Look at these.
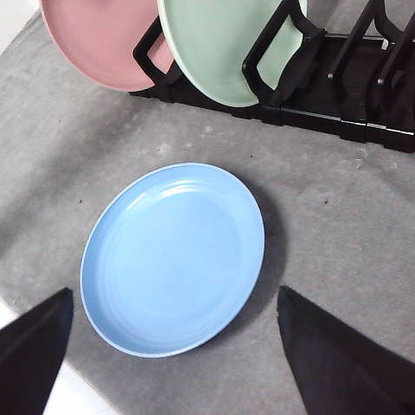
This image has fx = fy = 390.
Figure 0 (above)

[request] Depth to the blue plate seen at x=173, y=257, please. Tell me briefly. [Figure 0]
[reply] The camera is 0.393 m from the blue plate seen at x=173, y=257.
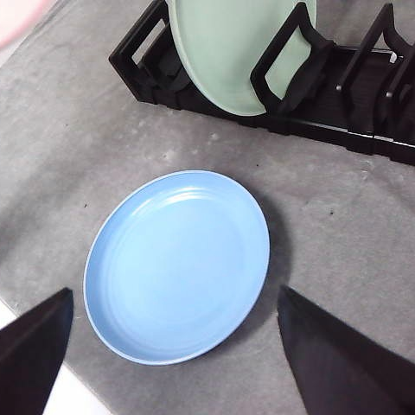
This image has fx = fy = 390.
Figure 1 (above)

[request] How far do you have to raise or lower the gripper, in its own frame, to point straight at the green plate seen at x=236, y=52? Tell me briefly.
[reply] Shift 0.074 m up to line up.
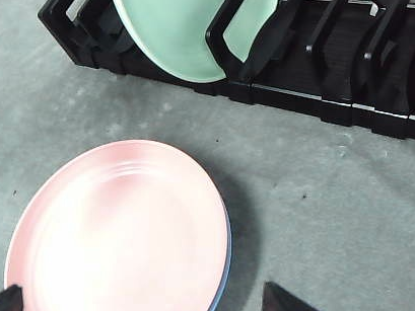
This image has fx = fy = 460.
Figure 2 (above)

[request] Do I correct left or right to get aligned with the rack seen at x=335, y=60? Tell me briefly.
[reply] Going by the photo, right.
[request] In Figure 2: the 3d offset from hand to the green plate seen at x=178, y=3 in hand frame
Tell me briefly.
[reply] 0.032 m right, 0.078 m up and 0.317 m forward, gripper frame.
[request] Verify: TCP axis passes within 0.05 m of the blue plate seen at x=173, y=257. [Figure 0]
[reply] No
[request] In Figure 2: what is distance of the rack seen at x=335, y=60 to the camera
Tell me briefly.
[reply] 0.377 m or so.
